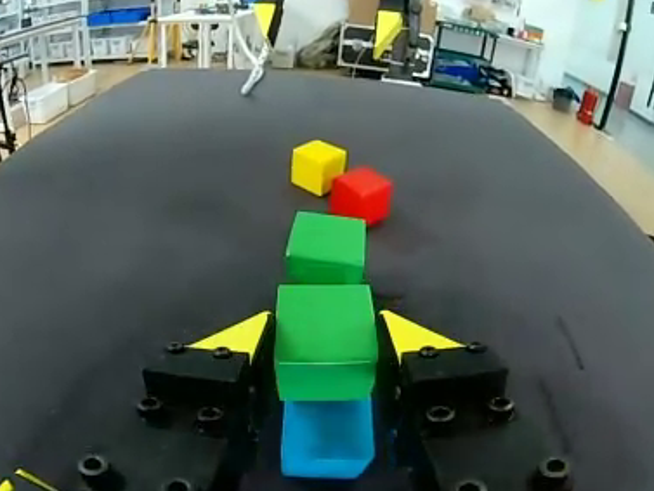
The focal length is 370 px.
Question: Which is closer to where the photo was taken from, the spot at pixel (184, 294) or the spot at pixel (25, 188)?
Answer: spot at pixel (184, 294)

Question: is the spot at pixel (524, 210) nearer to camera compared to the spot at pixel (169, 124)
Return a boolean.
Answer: True

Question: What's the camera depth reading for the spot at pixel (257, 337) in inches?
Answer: 3.8

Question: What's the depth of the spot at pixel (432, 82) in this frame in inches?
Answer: 135.0

